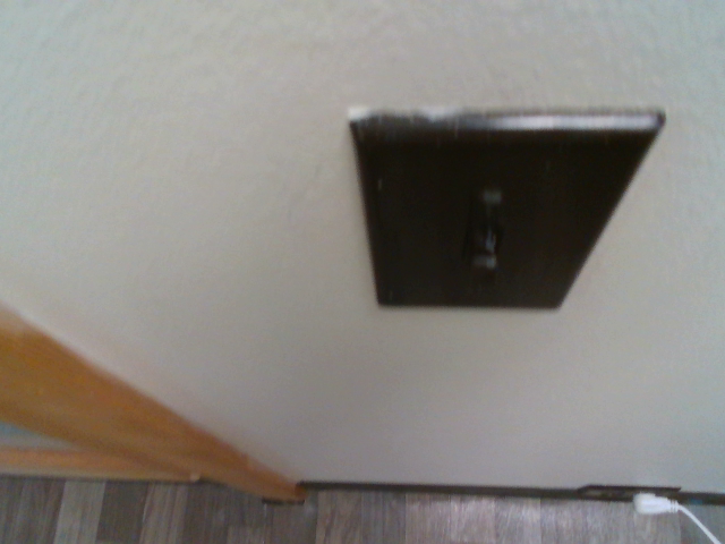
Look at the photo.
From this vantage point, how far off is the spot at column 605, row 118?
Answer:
Approximately 144 millimeters.
